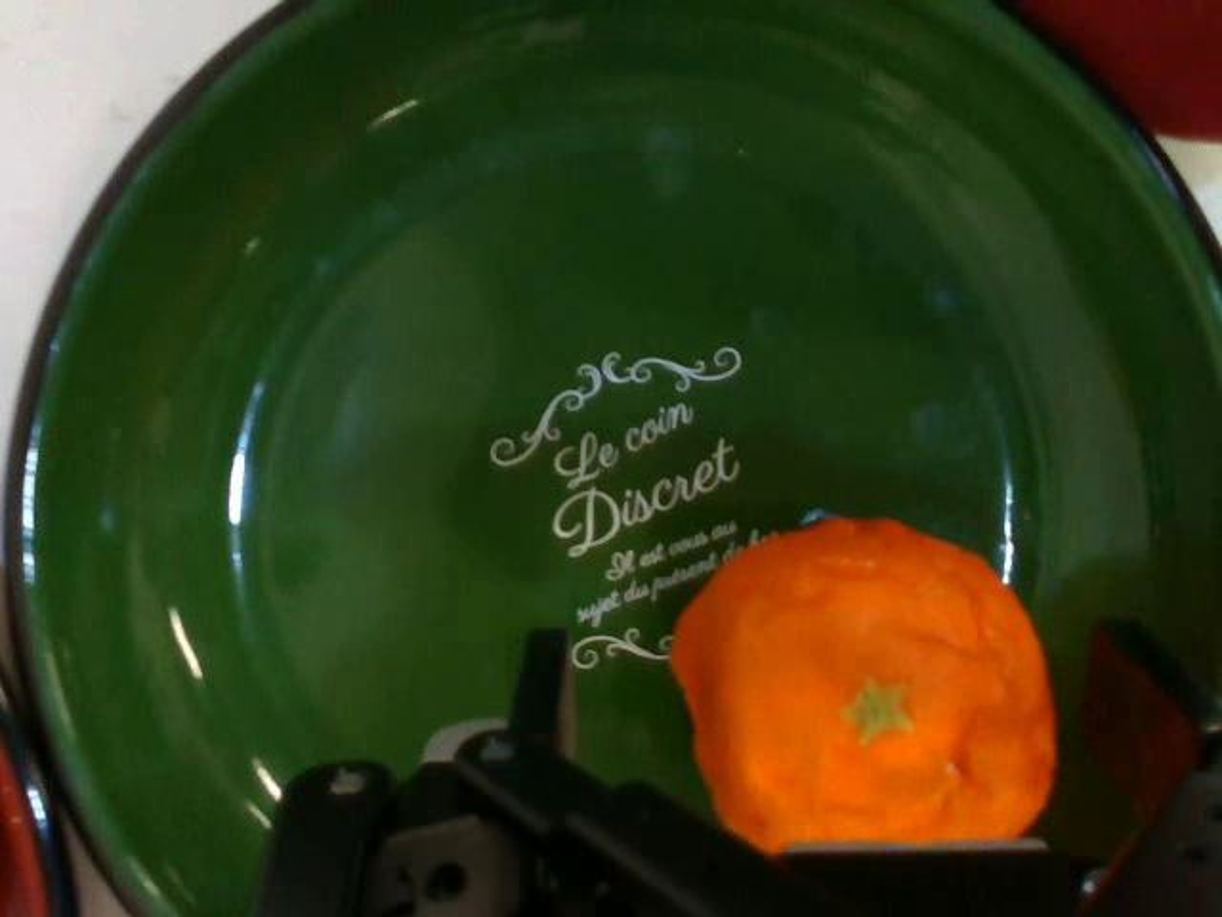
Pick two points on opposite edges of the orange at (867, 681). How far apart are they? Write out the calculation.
Actual size: about 6.2 cm
Edges: (683, 689), (1047, 674)
Apparent size = sqrt((1047 - 683)^2 + (689 - 674)^2) = 364 px
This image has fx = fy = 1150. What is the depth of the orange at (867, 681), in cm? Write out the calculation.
Distance from the camera = focal length * actual size / apparent size = 1150 * 6.2 / 364 = 19.6 cm
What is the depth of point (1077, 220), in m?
0.21
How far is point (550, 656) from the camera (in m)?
0.16
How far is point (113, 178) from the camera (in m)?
0.21
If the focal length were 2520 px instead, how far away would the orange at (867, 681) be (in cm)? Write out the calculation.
Distance from the camera = focal length * actual size / apparent size = 2520 * 6.2 / 364 = 42.9 cm
